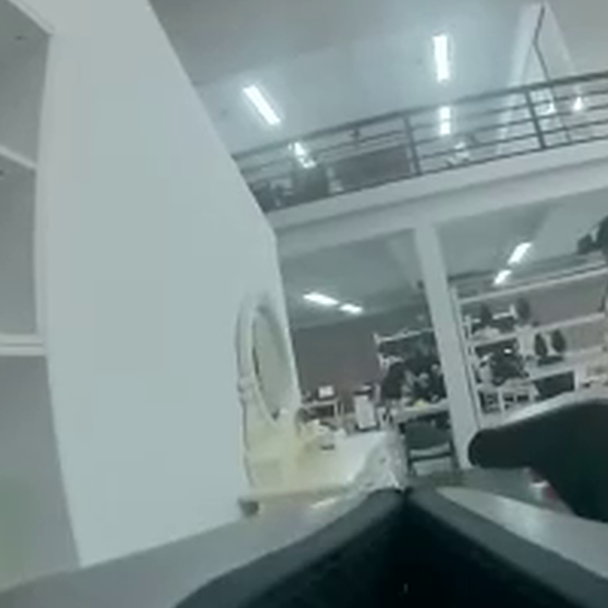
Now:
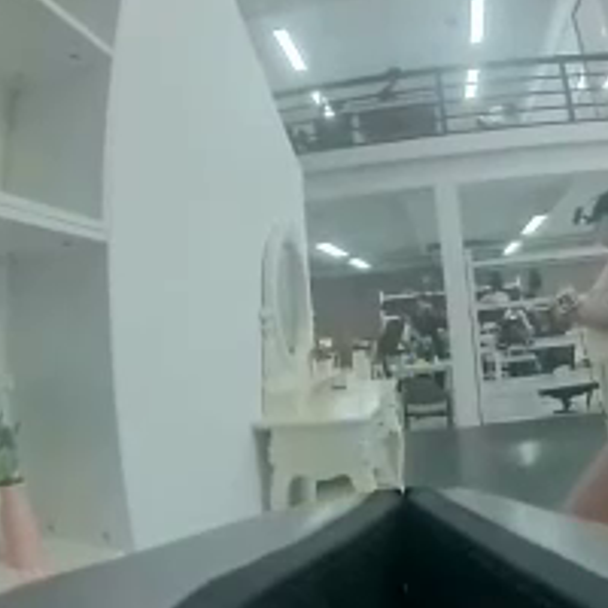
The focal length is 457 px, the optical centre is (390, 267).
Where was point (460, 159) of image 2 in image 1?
[437, 198]
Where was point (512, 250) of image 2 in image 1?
[501, 280]
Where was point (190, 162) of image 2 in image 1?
[148, 244]
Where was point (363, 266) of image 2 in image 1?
[355, 310]
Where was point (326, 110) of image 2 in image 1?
[304, 161]
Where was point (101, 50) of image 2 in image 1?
[25, 165]
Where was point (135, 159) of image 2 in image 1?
[87, 252]
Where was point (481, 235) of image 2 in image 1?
[465, 270]
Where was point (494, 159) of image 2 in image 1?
[470, 195]
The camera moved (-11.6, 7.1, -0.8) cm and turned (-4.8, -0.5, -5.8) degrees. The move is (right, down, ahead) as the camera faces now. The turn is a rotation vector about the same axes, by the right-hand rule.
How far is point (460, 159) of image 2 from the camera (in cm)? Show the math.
Match in image 1: (437, 198)
Lens distortion: small
With the camera's turn undone = (437, 198) rotated by (4.8, 0.5, 5.8) degrees = (451, 164)
Shift in x = 451 - 460 = -9 px, too small to triangulate
Depth by eye ≈ 511.1 cm
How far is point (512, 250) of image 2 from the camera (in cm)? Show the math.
Match in image 1: (501, 280)
Lens distortion: small
With the camera's turn undone = (501, 280) rotated by (4.8, 0.5, 5.8) degrees = (505, 253)
Shift in x = 505 - 512 = -7 px, too small to triangulate
Depth by eye ≈ 604.9 cm
